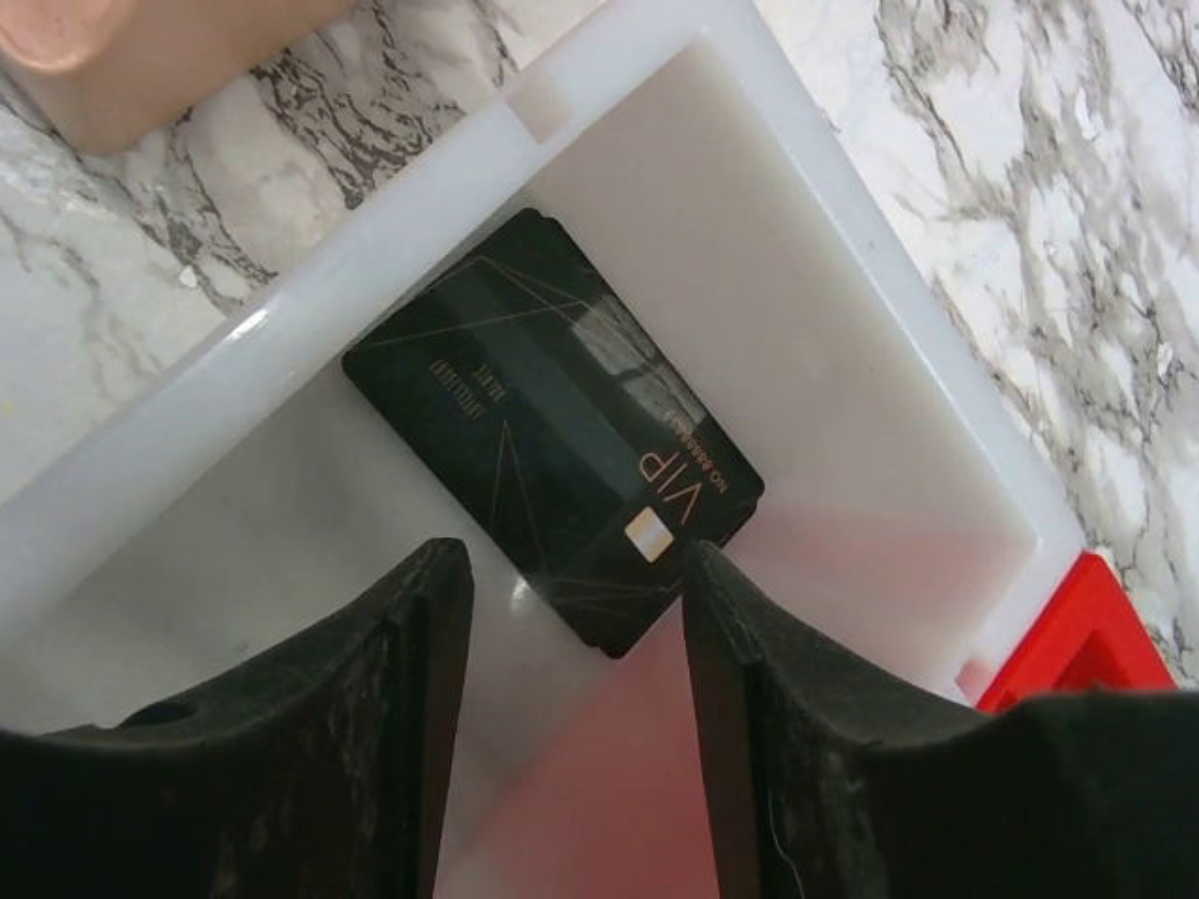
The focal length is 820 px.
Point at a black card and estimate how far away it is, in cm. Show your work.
Location: (512, 369)
Edges: (471, 514), (657, 351)
Size in pixels = √((657 - 471)² + (514 - 351)²) = 247 px
True size ≈ 5.6 cm
Distance = focal length × true size / size in pixels = 820 × 5.6 / 247 = 18.6 cm
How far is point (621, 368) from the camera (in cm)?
18.5
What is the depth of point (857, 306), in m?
0.128
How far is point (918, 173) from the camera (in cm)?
22.4
